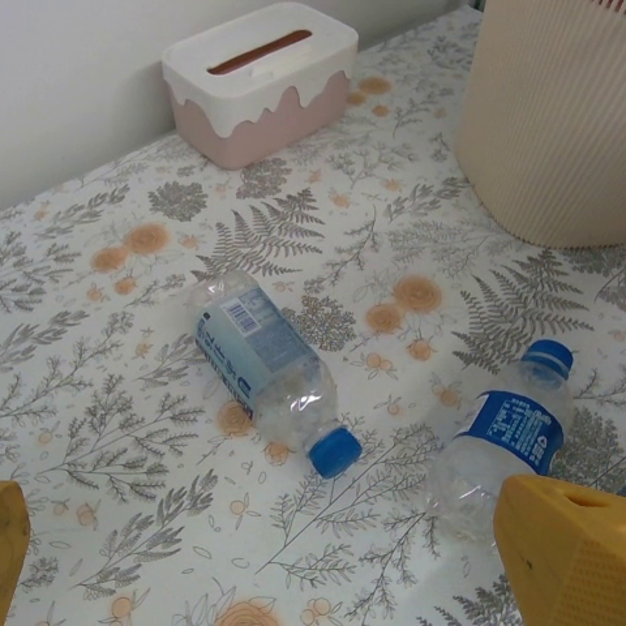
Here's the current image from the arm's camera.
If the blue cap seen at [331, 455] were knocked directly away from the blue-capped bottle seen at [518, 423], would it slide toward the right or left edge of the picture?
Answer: left
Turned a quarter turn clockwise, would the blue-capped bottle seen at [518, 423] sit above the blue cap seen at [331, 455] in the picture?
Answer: no
